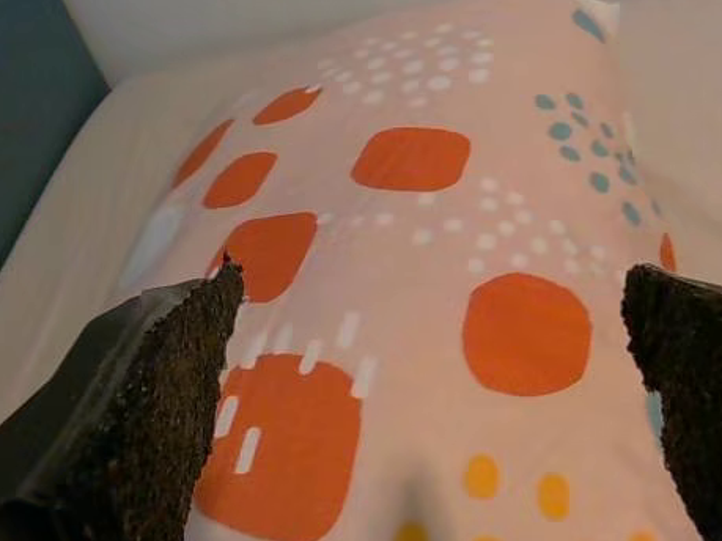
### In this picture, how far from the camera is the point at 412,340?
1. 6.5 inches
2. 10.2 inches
2

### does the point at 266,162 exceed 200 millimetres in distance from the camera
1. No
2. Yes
2

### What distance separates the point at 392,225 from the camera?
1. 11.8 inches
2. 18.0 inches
1

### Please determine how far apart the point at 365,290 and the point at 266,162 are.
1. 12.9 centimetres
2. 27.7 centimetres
1

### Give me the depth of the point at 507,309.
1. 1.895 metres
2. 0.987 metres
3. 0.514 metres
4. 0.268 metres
4

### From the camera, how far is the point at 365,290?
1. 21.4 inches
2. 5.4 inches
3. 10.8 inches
3

